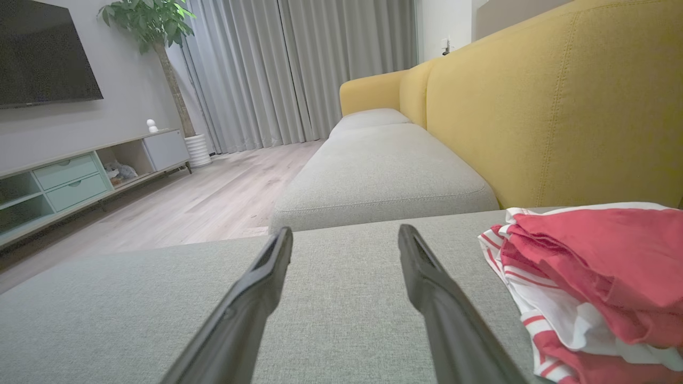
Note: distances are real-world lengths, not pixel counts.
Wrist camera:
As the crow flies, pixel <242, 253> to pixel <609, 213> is 43 centimeters.
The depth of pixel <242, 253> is 39 centimeters.
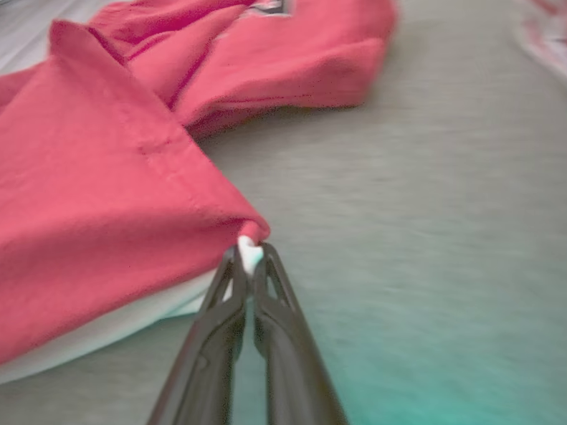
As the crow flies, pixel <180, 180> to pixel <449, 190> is 9 centimeters.
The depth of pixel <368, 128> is 16 centimeters.
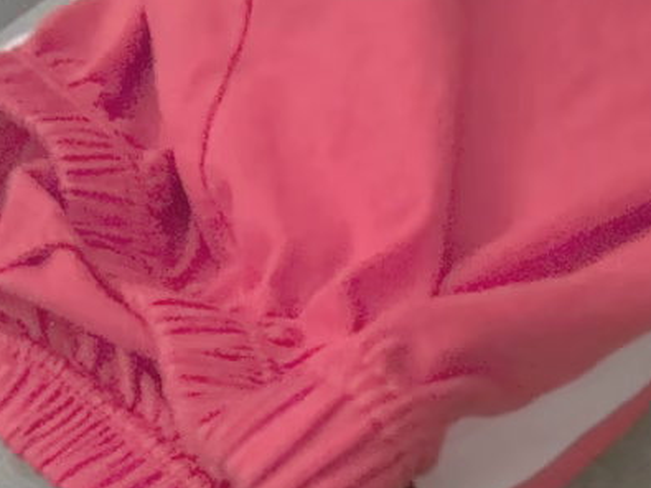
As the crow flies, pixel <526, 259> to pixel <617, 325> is 2 centimeters.
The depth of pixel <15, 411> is 15 centimeters.
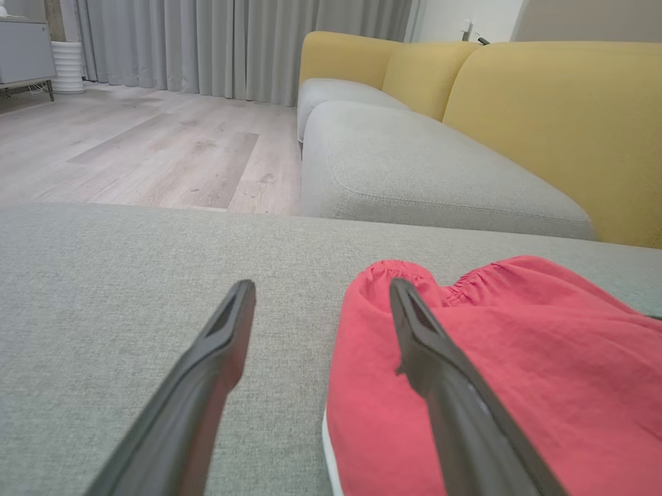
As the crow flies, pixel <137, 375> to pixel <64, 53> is 320 centimeters.
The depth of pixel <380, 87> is 258 centimeters.
